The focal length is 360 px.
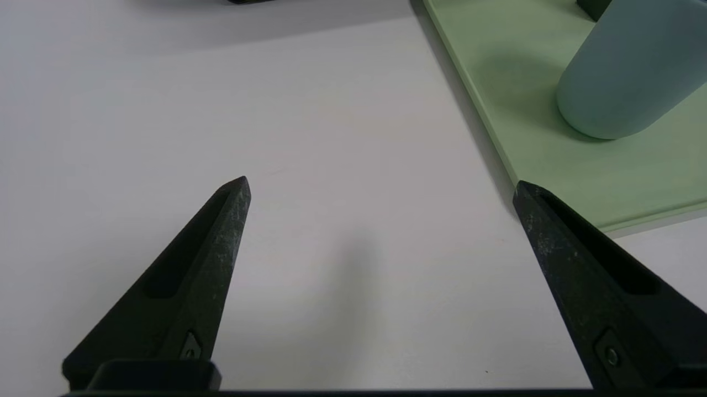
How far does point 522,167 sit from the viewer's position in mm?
242

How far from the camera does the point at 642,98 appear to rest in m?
0.21

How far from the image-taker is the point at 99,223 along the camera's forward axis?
0.22m

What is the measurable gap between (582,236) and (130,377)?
0.11 meters

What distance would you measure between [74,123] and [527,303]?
0.33 metres

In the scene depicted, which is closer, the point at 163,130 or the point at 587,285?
the point at 587,285

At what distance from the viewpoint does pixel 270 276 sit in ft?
0.69

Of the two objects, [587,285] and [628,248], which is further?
[628,248]

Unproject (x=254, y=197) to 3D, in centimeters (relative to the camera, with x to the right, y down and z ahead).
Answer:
(-6.4, -0.2, 23.2)

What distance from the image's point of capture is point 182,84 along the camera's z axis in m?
0.28

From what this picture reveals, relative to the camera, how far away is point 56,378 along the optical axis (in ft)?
0.61

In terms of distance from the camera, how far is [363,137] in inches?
10.01

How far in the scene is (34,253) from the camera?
21.4cm

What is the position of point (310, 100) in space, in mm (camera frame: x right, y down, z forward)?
(-32, -76, 268)

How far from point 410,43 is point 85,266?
0.28 meters

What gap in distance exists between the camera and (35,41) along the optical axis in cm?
29.3

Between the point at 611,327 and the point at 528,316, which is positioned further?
the point at 528,316

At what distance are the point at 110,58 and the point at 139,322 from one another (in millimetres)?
301

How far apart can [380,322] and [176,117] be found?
0.20 metres

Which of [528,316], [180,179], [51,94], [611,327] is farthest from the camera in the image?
[51,94]

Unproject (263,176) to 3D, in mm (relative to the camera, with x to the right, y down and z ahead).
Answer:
(-60, -17, 239)

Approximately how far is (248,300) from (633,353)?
0.18m

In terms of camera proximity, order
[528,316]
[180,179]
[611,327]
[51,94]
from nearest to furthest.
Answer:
[611,327], [528,316], [180,179], [51,94]
